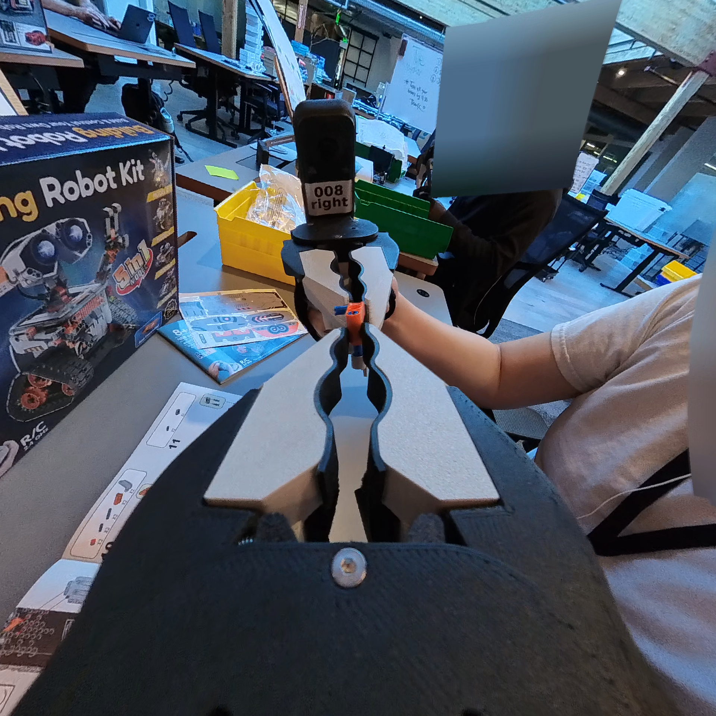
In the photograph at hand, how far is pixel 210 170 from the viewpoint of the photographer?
850 millimetres

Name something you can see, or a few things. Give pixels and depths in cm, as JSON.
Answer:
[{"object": "black strap", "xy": [639, 507], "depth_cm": 27.9}, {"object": "orange connector", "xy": [354, 316], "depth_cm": 14.5}]

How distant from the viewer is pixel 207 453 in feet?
0.245

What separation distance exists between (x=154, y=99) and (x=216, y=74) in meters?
1.465

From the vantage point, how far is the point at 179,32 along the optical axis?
3275 millimetres

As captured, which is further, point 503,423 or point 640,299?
point 503,423

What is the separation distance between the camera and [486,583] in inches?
1.89

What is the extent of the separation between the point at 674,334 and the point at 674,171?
24.257 ft

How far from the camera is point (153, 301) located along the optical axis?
36.6cm

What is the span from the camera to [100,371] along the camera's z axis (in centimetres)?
31.9

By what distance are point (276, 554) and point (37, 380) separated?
12.44 inches

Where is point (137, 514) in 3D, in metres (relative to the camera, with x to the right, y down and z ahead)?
(-0.046, 0.032, 0.062)

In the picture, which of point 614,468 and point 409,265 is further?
point 409,265

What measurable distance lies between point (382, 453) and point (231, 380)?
35.6 cm

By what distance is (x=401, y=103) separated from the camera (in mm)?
3146

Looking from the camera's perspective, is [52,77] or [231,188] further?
[52,77]

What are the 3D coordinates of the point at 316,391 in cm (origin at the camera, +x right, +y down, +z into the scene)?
(-1.3, 1.0, 9.4)

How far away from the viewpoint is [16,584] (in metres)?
0.209
